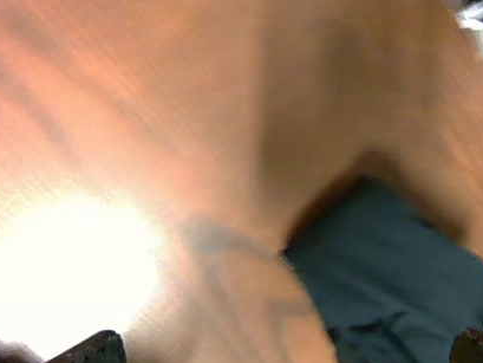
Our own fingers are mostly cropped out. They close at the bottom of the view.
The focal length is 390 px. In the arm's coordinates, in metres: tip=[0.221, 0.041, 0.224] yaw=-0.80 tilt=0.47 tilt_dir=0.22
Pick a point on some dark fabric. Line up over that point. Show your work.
Dark fabric: pixel (400, 289)
Spot straight below the gripper: (216, 235)
Gap right in the image ~ 0.139 m
Gap up in the image ~ -0.038 m
Image right, in the arm's axes = (cos(yaw), sin(yaw)) = (cos(-0.80), sin(-0.80)) = (0.697, -0.717)
Image up, in the arm's axes = (-sin(yaw), cos(yaw)) = (0.717, 0.697)
Move = gap right * image right + gap up * image up = 0.139 * (0.697, -0.717) + (-0.038) * (0.717, 0.697) = (0.070, -0.126) m
New position = tip + move = (0.221, 0.041) + (0.070, -0.126) = (0.291, -0.085) m
Distance to move = sqrt(0.070**2 + (-0.126)**2) = 0.144 m
Lined up before moving (within 0.02 m)? 0.144 >= 0.02, so no
